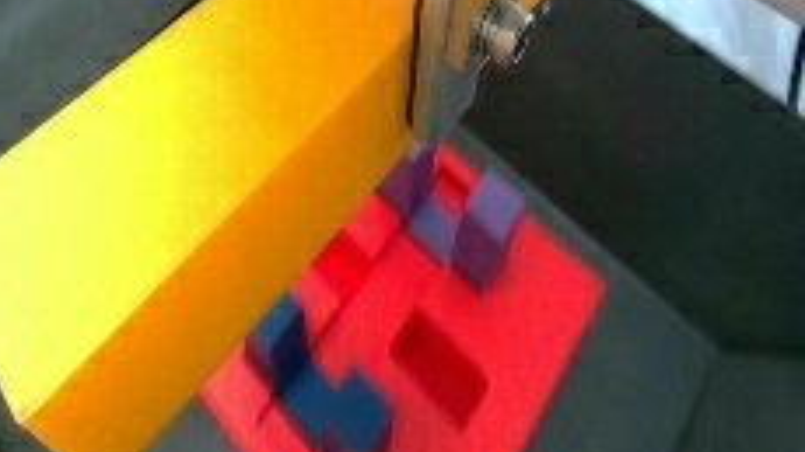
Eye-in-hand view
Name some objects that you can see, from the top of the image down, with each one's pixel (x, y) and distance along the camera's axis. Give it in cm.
1. purple block: [411, 180], 38.4 cm
2. purple block: [488, 222], 34.9 cm
3. purple block: [432, 226], 42.1 cm
4. blue block: [278, 345], 32.2 cm
5. blue block: [309, 397], 36.6 cm

